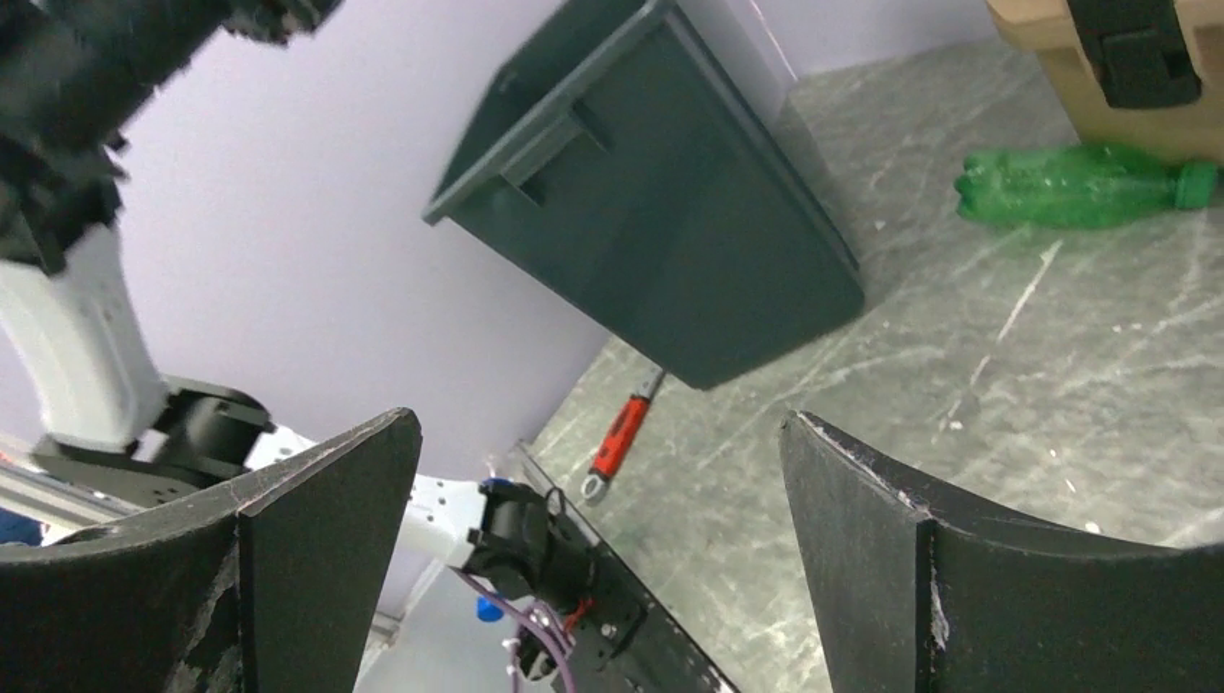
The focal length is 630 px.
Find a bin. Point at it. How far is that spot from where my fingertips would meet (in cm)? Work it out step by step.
Where the fingertips would meet: at (599, 422), depth: about 14.9 cm
Bin: at (622, 181), depth: about 48.1 cm
Forward = object depth - fingertip depth = 48.1 - 14.9 = 33.2 cm
Right of the fingertips: about 0.5 cm
Down from the fingertips: about -14.4 cm
Distance = sqrt(forward^2 + right^2 + down^2) = sqrt(33.2^2 + 0.5^2 + (-14.4)^2) = 36.2 cm
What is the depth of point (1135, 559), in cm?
4.6
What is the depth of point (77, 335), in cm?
37.9
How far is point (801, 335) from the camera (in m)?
0.614
